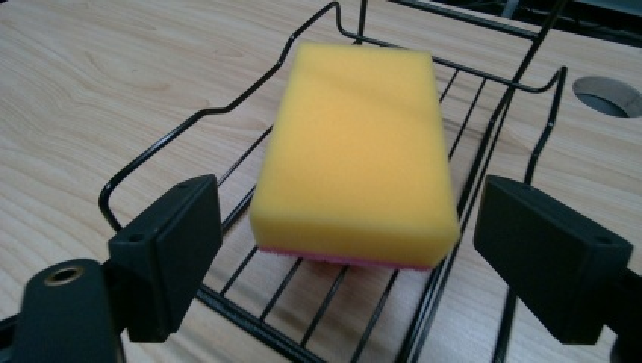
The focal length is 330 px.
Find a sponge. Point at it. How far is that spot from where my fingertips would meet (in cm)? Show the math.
Where the fingertips would meet: pixel (346, 200), depth ≈ 11.2 cm
Sponge: pixel (356, 152), depth ≈ 12.5 cm
Forward = object depth − fingertip depth = 12.5 − 11.2 = 1.3 cm
Right of the fingertips ≈ 0.5 cm
Down from the fingertips ≈ -1.8 cm
Distance = √(forward² + right² + down²) = √(1.3² + 0.5² + (-1.8)²) = 2.3 cm
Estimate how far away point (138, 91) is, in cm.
25.1
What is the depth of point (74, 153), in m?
0.213
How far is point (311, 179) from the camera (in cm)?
11.7
